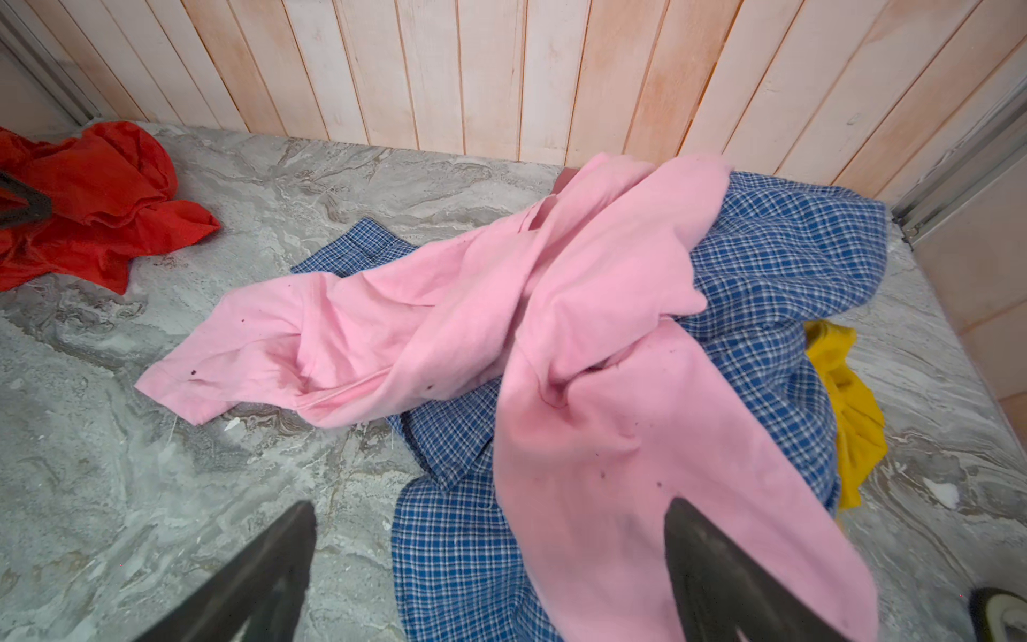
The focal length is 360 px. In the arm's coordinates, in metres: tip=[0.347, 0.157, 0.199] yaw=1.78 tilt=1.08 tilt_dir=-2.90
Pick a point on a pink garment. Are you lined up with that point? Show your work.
Pink garment: at (547, 297)
Where the gripper would land if lowered straight down: (500, 555)
Error right in the image ~ 0.028 m
Error up in the image ~ 0.096 m
Image right, in the arm's axes = (cos(yaw), sin(yaw)) = (cos(1.78), sin(1.78)) = (-0.208, 0.978)
Image up, in the arm's axes = (-sin(yaw), cos(yaw)) = (-0.978, -0.208)
Move = error right * image right + error up * image up = 0.028 * (-0.208, 0.978) + 0.096 * (-0.978, -0.208) = (-0.100, 0.007) m
New position = tip + move = (0.347, 0.157) + (-0.100, 0.007) = (0.247, 0.164) m
Length of the move = sqrt((-0.100)**2 + 0.007**2) = 0.100 m
Lined up (within 0.02 m)? 0.100 >= 0.02, so no
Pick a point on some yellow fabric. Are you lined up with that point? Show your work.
Yellow fabric: at (861, 444)
Where the gripper would land if lowered straight down: (500, 555)
Error right in the image ~ 0.243 m
Error up in the image ~ 0.057 m
Image right, in the arm's axes = (cos(yaw), sin(yaw)) = (cos(1.78), sin(1.78)) = (-0.208, 0.978)
Image up, in the arm's axes = (-sin(yaw), cos(yaw)) = (-0.978, -0.208)
Move = error right * image right + error up * image up = 0.243 * (-0.208, 0.978) + 0.057 * (-0.978, -0.208) = (-0.106, 0.226) m
New position = tip + move = (0.347, 0.157) + (-0.106, 0.226) = (0.241, 0.383) m
Length of the move = sqrt((-0.106)**2 + 0.226**2) = 0.250 m
Lined up (within 0.02 m)? 0.250 >= 0.02, so no
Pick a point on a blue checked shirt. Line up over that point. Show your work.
Blue checked shirt: at (789, 255)
Where the gripper would land if lowered straight down: (500, 555)
Error right in the image ~ 0.169 m
Error up in the image ~ 0.129 m
Image right, in the arm's axes = (cos(yaw), sin(yaw)) = (cos(1.78), sin(1.78)) = (-0.208, 0.978)
Image up, in the arm's axes = (-sin(yaw), cos(yaw)) = (-0.978, -0.208)
Move = error right * image right + error up * image up = 0.169 * (-0.208, 0.978) + 0.129 * (-0.978, -0.208) = (-0.161, 0.138) m
New position = tip + move = (0.347, 0.157) + (-0.161, 0.138) = (0.186, 0.295) m
Length of the move = sqrt((-0.161)**2 + 0.138**2) = 0.212 m
Lined up to begin with (within 0.02 m)? 0.212 >= 0.02, so no
